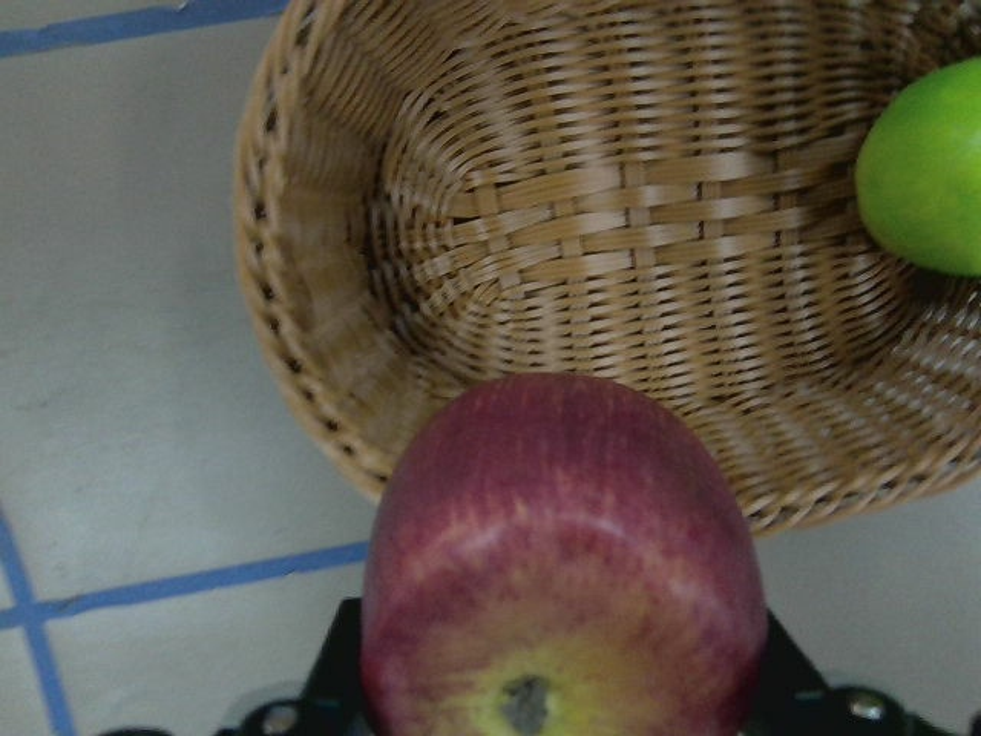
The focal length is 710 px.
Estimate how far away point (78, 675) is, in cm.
33.4
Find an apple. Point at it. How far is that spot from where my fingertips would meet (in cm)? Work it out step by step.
Where the fingertips would meet: pixel (546, 626), depth: about 16.0 cm
Apple: pixel (563, 586), depth: about 11.1 cm
Forward = object depth - fingertip depth = 11.1 - 16.0 = -4.9 cm
Right of the fingertips: about -0.1 cm
Down from the fingertips: about -2.4 cm
Distance = sqrt(forward^2 + right^2 + down^2) = sqrt((-4.9)^2 + (-0.1)^2 + (-2.4)^2) = 5.5 cm
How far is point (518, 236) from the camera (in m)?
0.30
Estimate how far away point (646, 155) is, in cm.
29.6
